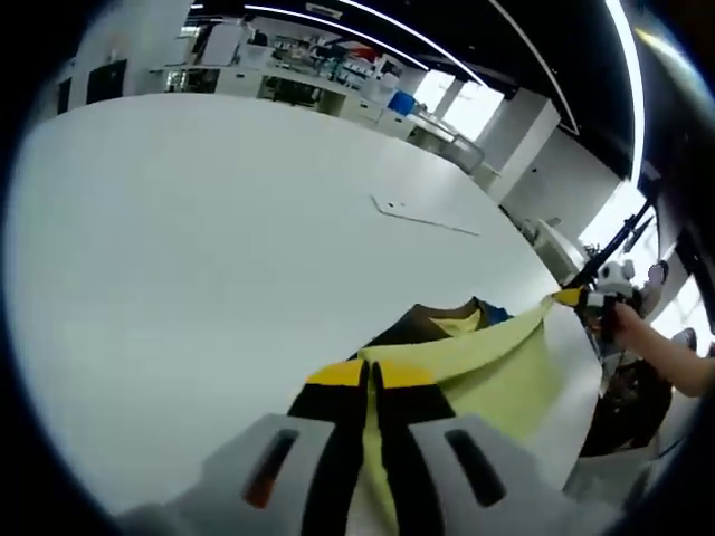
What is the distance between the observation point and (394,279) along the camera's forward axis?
286mm

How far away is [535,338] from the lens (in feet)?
1.05

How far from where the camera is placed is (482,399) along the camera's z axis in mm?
190

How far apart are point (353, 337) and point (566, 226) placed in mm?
5111

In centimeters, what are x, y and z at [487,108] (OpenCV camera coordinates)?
(290.9, -371.8, 425.7)

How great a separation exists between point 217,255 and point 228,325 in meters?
0.08

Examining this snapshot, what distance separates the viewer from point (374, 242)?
32.1 centimetres

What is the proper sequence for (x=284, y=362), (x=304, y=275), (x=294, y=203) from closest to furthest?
(x=284, y=362), (x=304, y=275), (x=294, y=203)

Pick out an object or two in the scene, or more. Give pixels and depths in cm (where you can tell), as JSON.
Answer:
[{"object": "garment", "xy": [482, 363]}, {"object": "white table", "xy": [168, 246], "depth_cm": 17.3}]

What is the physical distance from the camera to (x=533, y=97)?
2688mm

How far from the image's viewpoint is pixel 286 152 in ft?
1.33

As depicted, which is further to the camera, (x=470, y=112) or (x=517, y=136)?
(x=470, y=112)

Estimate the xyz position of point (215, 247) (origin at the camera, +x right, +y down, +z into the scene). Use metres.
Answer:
(-0.154, -0.015, 0.202)

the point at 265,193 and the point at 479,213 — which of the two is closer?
the point at 265,193

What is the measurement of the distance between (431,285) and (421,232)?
12.4 cm

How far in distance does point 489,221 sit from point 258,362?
734 mm

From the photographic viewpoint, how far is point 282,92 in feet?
7.29

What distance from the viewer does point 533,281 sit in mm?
528
